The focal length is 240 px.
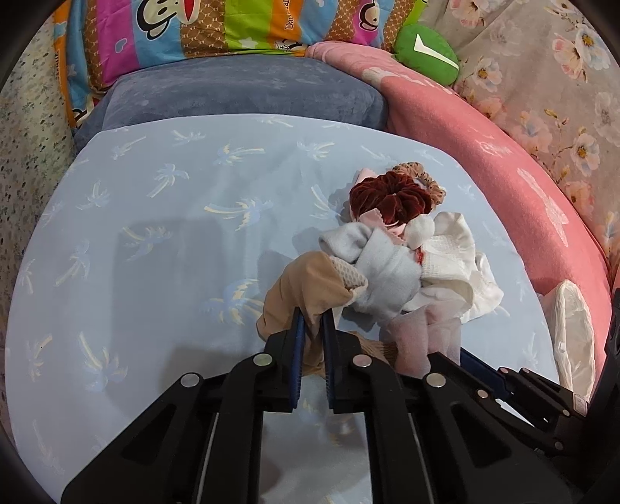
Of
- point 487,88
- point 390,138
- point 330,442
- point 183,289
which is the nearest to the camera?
point 330,442

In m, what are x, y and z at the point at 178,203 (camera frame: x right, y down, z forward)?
(-0.124, -0.045, 0.186)

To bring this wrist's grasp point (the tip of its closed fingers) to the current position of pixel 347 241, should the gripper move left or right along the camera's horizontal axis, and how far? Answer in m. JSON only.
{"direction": "right", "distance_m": 0.020}

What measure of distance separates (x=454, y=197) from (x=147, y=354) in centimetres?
38.8

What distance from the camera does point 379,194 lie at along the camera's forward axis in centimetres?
19.6

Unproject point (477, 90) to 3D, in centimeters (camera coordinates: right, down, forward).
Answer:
(77.1, -77.8, 73.2)

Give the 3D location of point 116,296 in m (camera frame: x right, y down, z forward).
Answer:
(-0.147, 0.031, 0.128)

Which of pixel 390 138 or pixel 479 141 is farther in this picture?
pixel 479 141

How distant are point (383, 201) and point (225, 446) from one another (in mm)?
191

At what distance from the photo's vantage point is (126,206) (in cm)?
17.1

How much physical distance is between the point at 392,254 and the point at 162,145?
0.283 meters

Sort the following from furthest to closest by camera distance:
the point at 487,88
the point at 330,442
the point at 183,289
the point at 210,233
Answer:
the point at 487,88 > the point at 210,233 > the point at 183,289 > the point at 330,442

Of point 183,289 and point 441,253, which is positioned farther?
point 441,253

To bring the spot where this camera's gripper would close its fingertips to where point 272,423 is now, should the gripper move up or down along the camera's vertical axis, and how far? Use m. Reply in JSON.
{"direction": "down", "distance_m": 0.067}

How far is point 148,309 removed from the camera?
0.132 m

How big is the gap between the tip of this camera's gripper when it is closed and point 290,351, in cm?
4.7

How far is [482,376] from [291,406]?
0.125m

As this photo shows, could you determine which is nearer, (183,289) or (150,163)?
(183,289)

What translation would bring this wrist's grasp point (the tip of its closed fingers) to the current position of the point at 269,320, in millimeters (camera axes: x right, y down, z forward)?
(-26, 4, 1)

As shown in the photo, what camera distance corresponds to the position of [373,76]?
0.546 m

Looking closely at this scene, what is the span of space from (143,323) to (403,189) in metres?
0.246

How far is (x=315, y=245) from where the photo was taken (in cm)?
19.2

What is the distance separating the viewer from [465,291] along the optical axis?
163 millimetres

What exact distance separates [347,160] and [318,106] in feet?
1.027

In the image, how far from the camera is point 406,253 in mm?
143

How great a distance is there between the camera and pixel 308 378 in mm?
135

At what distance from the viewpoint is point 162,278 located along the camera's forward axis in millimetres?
146
